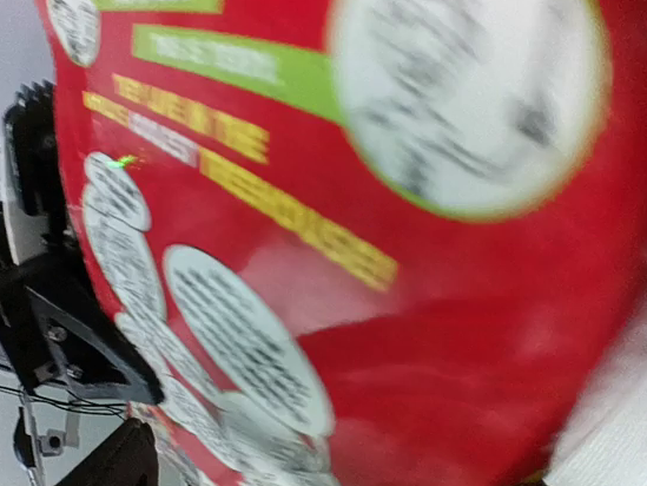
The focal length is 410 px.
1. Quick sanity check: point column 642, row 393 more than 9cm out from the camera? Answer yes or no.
yes
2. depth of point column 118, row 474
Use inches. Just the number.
2.6
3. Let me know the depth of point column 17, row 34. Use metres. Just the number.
0.394
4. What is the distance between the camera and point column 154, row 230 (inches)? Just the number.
3.2
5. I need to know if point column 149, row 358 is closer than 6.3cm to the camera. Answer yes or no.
no
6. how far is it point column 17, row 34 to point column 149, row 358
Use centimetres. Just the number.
55.9
